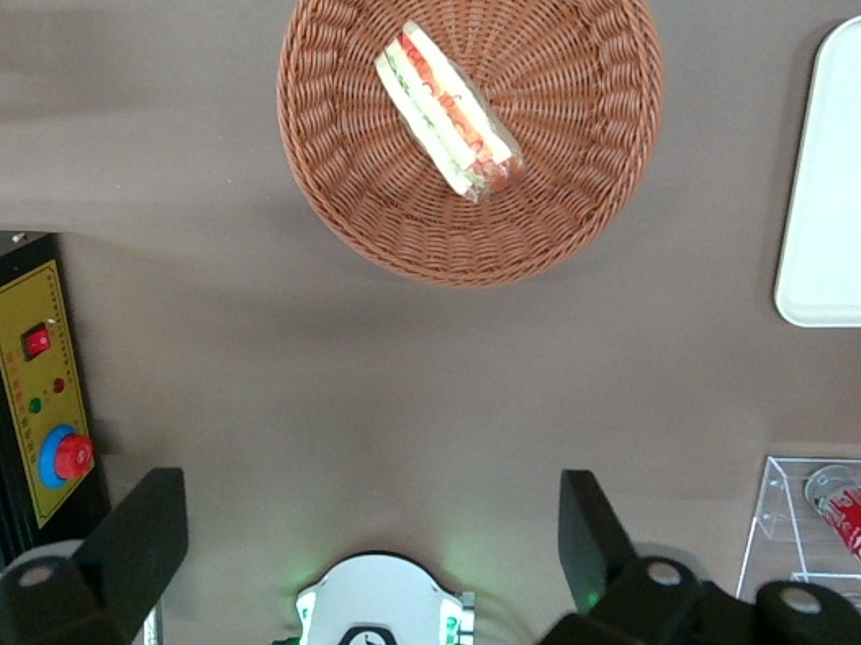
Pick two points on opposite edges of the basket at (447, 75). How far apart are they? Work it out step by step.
True span ≈ 28.7 cm
Edges: (300, 2), (640, 172)
Apparent span = √((640 − 300)² + (172 − 2)²) = 380 px
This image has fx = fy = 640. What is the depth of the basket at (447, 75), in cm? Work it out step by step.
Distance = focal length × true span / apparent span = 640 × 28.7 / 380 = 48.3 cm
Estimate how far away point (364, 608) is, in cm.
63.5
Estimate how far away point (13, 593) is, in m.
0.100
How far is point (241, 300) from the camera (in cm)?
61.1
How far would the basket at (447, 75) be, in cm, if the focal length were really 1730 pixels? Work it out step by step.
Distance = focal length × true span / apparent span = 1730 × 28.7 / 380 = 130.7 cm
